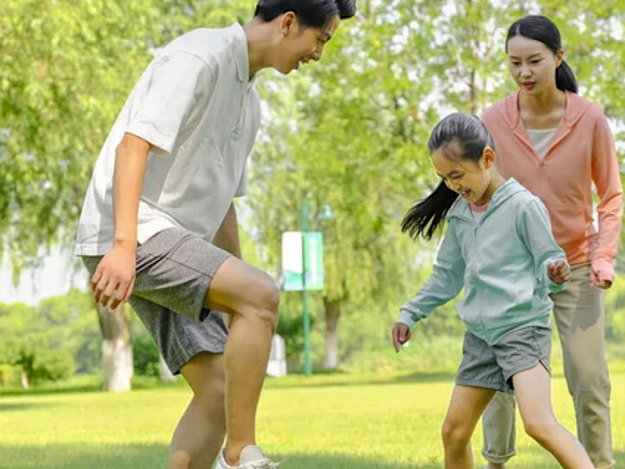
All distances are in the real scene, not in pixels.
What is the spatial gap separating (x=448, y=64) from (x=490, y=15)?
1361 millimetres

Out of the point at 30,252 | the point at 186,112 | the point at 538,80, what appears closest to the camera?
the point at 186,112

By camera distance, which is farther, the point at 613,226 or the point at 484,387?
the point at 613,226

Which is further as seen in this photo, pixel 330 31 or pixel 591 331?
pixel 591 331

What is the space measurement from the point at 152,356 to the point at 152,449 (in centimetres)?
4379

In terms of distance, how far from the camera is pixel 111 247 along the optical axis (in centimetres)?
502

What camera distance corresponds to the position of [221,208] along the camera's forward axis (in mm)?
5264

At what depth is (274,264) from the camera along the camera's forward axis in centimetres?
4579

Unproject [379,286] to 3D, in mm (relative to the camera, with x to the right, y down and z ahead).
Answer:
(2189, 1708, 46653)

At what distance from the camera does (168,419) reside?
17.3m

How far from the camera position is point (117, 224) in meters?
4.87

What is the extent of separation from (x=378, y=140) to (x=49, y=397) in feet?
31.9

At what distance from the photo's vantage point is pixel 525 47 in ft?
20.9

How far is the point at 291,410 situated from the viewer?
1862 cm

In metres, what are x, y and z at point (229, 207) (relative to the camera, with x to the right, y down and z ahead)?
(-0.33, -0.11, 5.65)

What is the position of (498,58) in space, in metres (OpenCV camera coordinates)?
(4.01, -3.79, 30.78)

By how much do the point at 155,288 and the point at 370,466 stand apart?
4242mm

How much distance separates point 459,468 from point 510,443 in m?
1.66

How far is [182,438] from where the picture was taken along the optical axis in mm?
5437

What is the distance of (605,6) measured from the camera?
30.1m

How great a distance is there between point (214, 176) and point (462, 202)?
41.8 inches

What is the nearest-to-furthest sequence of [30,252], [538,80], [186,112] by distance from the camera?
[186,112] < [538,80] < [30,252]

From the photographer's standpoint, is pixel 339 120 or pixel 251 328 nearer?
pixel 251 328
